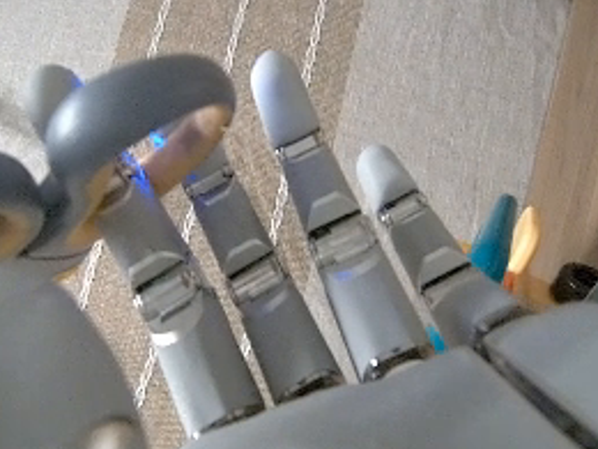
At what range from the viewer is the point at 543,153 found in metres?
0.640

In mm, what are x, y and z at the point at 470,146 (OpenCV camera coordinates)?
(210, -88, 674)

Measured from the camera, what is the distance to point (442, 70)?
2.283ft

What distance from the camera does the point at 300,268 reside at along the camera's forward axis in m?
0.627

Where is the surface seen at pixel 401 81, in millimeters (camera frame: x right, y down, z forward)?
(128, -168, 693)

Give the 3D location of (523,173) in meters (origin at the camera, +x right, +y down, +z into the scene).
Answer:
(0.270, -0.055, 0.665)

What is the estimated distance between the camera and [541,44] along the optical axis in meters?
0.702

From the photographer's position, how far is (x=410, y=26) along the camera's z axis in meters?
0.708

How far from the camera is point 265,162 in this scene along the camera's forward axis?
66.8 cm

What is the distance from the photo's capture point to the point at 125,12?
0.721 m

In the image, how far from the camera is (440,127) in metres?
0.679

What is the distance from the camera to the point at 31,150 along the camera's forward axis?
65.5cm
